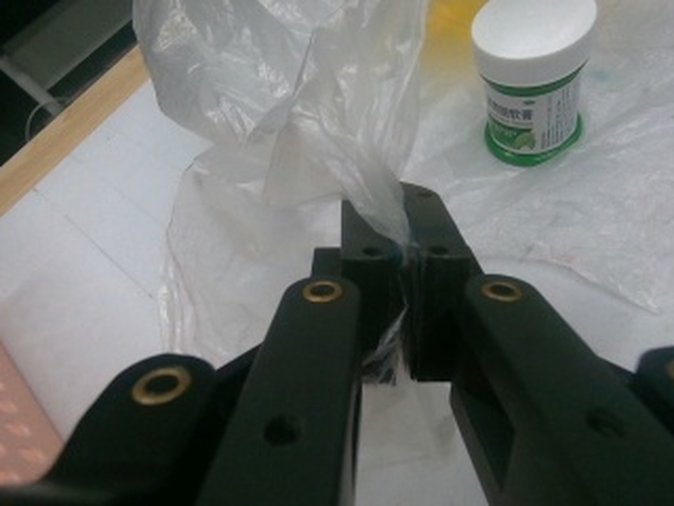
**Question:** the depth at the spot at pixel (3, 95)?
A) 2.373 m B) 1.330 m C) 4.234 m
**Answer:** B

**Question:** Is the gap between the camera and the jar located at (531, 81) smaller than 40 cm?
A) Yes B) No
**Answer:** A

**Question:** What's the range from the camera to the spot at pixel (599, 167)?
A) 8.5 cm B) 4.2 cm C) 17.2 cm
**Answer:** C

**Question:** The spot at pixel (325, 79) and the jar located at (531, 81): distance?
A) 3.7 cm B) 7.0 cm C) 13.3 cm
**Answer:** B

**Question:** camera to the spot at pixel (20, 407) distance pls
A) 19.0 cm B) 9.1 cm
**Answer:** A

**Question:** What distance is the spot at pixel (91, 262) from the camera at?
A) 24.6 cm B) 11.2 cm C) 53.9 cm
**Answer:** A

